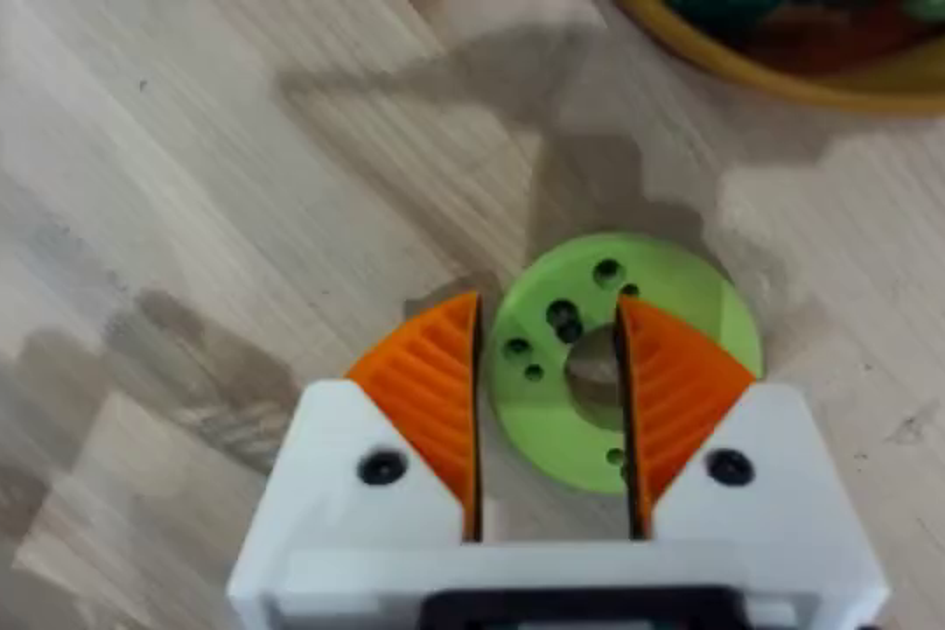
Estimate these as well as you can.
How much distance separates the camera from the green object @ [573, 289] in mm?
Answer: 195 millimeters
